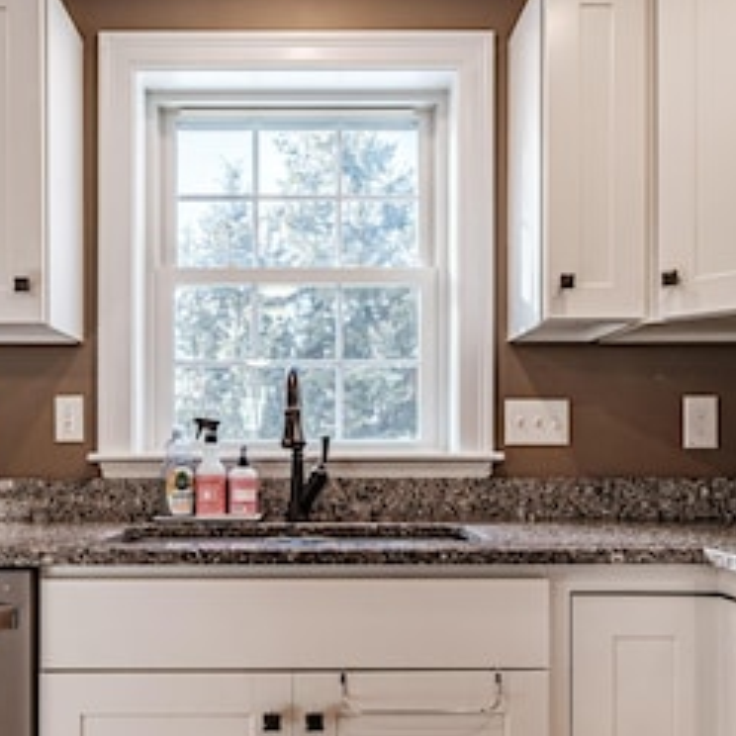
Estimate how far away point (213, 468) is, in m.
2.295
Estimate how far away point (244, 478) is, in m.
2.291
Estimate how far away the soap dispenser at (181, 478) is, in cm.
229.9
